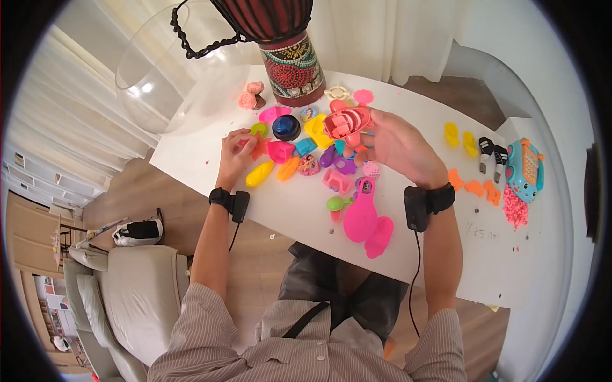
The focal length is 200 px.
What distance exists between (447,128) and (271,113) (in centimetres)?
46.6

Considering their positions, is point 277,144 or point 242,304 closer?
point 277,144

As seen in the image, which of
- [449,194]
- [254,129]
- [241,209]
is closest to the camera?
[449,194]

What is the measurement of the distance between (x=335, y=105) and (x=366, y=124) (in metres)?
0.044

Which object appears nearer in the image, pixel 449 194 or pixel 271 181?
pixel 449 194

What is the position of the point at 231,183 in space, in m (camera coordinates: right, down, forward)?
(-0.161, -0.020, 0.432)

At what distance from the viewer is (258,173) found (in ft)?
1.409

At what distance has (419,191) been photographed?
0.237m

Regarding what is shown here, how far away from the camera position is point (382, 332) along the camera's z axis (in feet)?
1.224

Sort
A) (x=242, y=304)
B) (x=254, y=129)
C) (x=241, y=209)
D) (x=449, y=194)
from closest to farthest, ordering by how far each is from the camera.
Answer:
1. (x=449, y=194)
2. (x=241, y=209)
3. (x=254, y=129)
4. (x=242, y=304)

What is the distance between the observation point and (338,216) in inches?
15.36

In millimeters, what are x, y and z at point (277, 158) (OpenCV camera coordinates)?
(-56, -79, 452)

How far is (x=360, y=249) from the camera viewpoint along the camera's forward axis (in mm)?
375

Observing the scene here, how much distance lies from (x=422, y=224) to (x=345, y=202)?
0.566 feet

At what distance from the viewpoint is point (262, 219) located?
0.419m

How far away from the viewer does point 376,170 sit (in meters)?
0.400

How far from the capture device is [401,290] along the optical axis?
43.5cm

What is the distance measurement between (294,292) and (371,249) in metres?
0.268

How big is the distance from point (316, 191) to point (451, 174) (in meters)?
0.321

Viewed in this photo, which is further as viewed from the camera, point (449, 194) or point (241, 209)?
point (241, 209)

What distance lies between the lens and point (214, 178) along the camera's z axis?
19.23 inches

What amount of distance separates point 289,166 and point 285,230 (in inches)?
5.53

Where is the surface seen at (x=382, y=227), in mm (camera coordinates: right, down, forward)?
(162, 69, 364)
